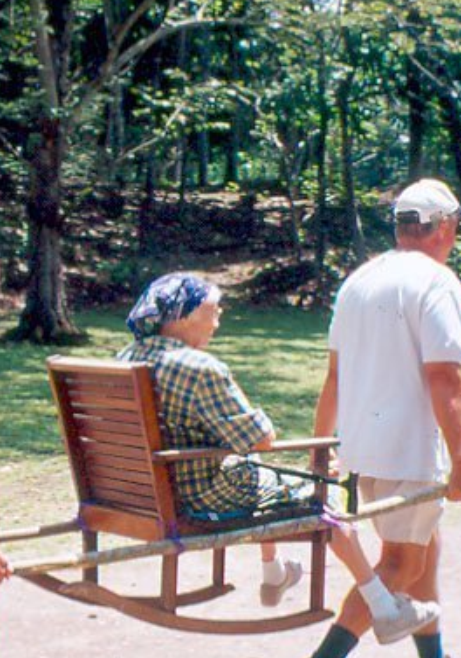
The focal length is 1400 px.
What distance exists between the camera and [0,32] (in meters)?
20.8

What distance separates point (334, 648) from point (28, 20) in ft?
54.7

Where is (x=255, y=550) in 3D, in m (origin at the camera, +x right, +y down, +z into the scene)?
(0.14, 1.24, 7.89)

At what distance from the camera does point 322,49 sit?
2100 centimetres

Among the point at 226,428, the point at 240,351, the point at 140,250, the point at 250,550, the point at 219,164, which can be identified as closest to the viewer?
the point at 226,428

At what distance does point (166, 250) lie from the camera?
2898 centimetres

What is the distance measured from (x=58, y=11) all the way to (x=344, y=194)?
509 inches

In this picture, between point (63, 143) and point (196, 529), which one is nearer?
point (196, 529)

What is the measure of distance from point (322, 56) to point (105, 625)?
57.1 ft

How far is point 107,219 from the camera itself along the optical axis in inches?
1174

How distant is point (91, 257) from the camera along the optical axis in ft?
90.6

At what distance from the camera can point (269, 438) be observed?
15.2ft

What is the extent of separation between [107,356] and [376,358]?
12.6m

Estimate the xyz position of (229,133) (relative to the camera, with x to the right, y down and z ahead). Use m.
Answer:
(-0.03, -5.21, 37.30)

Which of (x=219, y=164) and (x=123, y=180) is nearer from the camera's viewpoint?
(x=123, y=180)

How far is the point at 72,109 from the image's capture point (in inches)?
743

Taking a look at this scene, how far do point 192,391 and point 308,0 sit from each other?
50.2 feet

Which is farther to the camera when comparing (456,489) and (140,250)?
(140,250)

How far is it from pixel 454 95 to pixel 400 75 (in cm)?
136

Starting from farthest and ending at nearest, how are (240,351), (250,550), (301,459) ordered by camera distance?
(240,351)
(301,459)
(250,550)

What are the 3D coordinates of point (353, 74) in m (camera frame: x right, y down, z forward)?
(2.50, -5.18, 28.53)

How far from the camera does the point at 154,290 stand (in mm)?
4739

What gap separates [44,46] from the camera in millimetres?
18689
